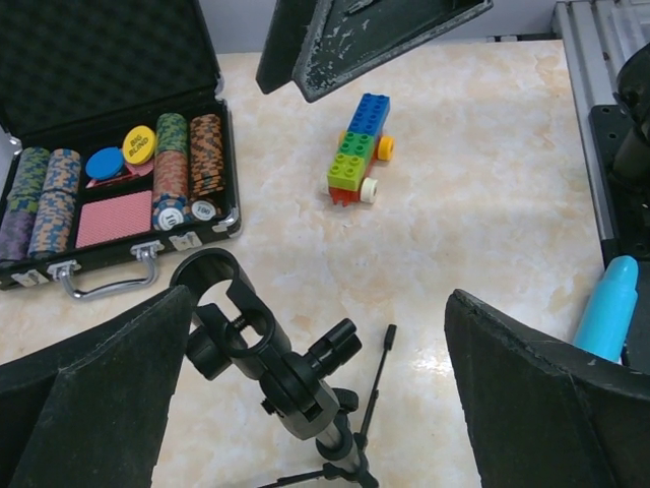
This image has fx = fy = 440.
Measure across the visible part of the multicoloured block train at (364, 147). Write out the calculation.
Actual span ~ 13.7 cm
Endpoints: (345, 205), (383, 95)
Span in pixels = sqrt((383 - 345)**2 + (205 - 95)**2) = 116 px
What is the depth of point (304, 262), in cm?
46.4
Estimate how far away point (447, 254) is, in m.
0.441
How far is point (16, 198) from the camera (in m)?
0.521
